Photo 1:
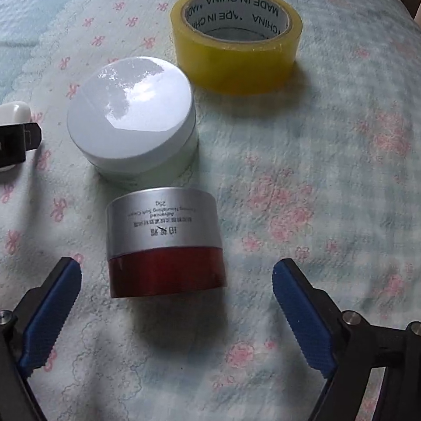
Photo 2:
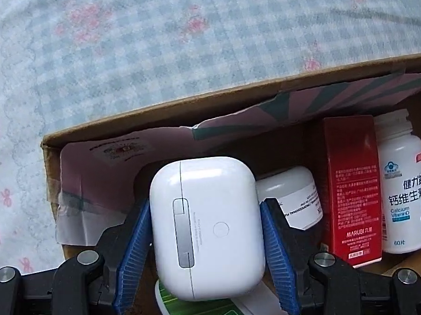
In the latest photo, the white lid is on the right.
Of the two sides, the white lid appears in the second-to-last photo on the left.
